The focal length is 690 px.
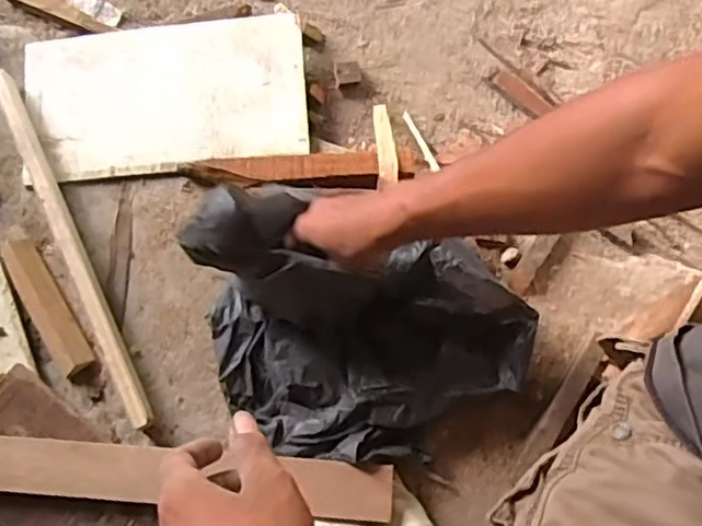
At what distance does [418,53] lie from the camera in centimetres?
86.2

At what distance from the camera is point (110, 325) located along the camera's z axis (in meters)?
0.720

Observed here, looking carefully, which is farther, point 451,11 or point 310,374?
point 451,11

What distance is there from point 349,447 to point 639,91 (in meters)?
0.418

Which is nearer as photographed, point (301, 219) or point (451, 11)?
point (301, 219)

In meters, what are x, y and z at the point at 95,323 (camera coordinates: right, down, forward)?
(-0.267, 0.063, 0.720)

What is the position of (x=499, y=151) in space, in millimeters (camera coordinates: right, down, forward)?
(95, -71, 444)

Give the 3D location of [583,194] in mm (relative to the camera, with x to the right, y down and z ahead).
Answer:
(134, -40, 403)

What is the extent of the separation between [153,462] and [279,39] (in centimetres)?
50.0

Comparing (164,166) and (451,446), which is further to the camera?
(164,166)

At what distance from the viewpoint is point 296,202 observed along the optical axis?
0.649 meters

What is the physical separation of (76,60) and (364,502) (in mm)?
610

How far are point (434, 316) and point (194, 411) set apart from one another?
0.266m

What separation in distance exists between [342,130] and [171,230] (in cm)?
23.5

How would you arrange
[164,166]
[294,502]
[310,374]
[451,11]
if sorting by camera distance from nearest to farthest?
[294,502], [310,374], [164,166], [451,11]

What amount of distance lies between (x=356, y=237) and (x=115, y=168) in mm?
357

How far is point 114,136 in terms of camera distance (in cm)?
80.0

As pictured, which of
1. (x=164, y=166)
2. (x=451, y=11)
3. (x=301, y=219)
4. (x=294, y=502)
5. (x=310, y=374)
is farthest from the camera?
(x=451, y=11)

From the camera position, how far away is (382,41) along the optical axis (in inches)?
34.45

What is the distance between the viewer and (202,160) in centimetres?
77.4

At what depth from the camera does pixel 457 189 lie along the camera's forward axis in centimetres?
47.2

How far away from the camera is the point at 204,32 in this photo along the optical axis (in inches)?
32.80

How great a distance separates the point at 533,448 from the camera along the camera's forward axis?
65.9 centimetres
